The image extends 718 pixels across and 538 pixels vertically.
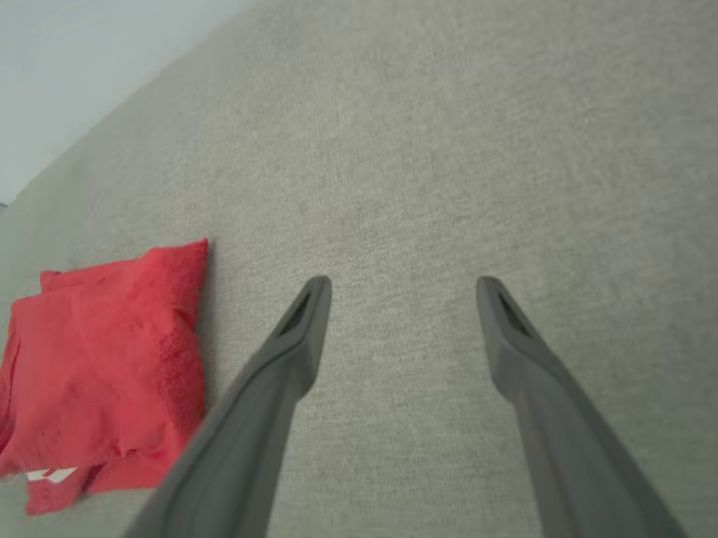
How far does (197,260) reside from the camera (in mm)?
246

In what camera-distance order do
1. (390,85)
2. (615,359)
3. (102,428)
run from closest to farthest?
1. (615,359)
2. (390,85)
3. (102,428)

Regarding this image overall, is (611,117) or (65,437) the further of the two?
(65,437)

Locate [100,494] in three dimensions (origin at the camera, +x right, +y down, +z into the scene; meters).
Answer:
(-0.186, 0.163, 0.273)

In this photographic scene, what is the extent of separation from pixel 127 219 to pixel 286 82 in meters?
0.187

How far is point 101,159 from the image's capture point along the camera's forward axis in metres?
0.426

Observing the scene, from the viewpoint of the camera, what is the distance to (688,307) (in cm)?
11.9

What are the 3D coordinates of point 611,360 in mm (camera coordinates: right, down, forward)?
(96, 35, 129)

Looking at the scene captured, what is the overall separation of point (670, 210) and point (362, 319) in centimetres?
14.2

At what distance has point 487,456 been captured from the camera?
146 millimetres

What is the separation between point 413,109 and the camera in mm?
201

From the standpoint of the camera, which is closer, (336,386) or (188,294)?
(336,386)

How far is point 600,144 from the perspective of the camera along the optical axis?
0.481 feet

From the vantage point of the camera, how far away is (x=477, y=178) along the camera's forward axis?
172 millimetres

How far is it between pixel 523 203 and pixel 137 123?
41.7 centimetres

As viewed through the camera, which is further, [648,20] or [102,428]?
[102,428]

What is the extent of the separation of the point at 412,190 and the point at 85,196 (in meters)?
0.393

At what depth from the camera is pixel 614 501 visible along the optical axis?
49mm

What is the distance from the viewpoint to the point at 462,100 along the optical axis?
187 millimetres

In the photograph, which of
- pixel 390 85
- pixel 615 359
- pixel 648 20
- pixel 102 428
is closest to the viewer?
pixel 615 359

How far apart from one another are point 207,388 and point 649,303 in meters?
0.234

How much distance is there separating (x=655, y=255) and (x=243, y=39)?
1.227 feet

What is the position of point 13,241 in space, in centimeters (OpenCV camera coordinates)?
(-46.8, -3.7, 52.1)
